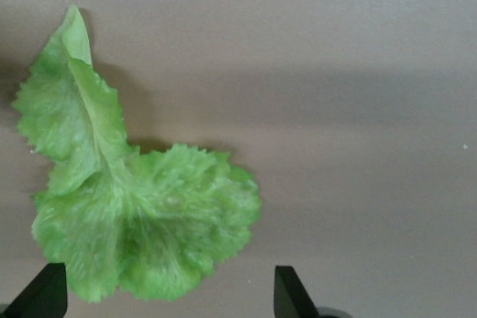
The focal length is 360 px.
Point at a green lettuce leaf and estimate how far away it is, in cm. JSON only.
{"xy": [138, 223], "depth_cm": 19.9}
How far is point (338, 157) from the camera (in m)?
0.20
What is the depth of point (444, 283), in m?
0.24
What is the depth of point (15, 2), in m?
0.17
